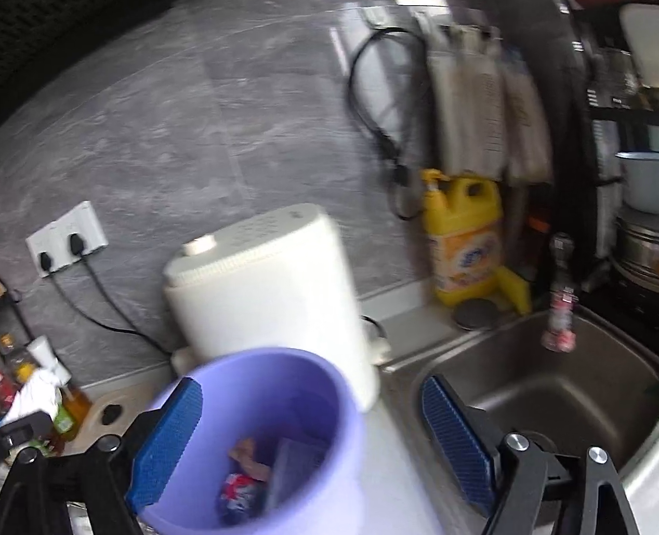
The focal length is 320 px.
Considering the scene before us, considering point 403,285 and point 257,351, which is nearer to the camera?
point 257,351

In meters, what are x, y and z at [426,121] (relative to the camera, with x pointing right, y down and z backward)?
(0.169, -0.254, -0.494)

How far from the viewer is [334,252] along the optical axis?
31.9 cm

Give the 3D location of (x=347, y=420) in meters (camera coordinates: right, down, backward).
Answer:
(0.012, 0.098, -0.187)

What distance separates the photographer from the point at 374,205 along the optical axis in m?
0.530

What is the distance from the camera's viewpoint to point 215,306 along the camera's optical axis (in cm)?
28.6

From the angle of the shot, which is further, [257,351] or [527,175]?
[527,175]

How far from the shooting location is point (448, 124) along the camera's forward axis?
449 millimetres

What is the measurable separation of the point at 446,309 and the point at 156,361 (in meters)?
0.559

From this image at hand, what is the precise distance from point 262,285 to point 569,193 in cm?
55.6

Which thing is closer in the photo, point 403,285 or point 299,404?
point 299,404

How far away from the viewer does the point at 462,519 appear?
21.1cm

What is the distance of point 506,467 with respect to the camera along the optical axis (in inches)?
2.37

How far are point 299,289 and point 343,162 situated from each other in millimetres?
281

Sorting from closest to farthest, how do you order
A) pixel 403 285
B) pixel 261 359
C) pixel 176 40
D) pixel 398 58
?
pixel 261 359, pixel 176 40, pixel 398 58, pixel 403 285

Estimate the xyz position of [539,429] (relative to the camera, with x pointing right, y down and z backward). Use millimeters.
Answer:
(370, 268, -409)

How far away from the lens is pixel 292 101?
1.479 feet

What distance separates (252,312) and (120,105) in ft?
1.375

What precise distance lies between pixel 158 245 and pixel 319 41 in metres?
0.430

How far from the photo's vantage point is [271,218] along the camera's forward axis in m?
0.392

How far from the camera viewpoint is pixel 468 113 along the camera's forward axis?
43.5 centimetres

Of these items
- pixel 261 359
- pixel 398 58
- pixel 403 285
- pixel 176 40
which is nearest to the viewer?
pixel 261 359

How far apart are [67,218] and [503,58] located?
2.627ft
